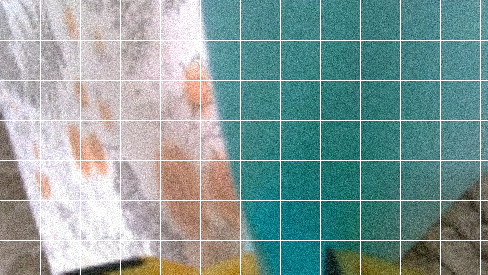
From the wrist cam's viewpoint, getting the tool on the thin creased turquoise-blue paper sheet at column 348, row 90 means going up.
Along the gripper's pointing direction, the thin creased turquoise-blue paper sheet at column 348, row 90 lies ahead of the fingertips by 0.007 m.
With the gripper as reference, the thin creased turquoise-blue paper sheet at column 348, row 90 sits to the right.
